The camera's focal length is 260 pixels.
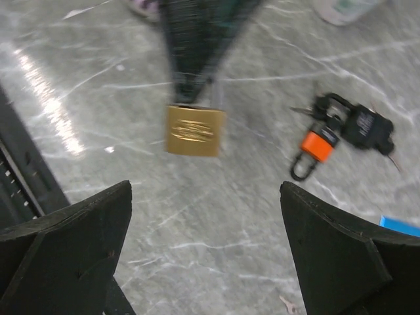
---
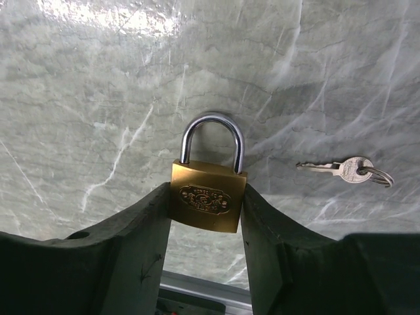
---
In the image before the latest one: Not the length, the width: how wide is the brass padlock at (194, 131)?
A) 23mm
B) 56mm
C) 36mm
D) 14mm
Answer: C)
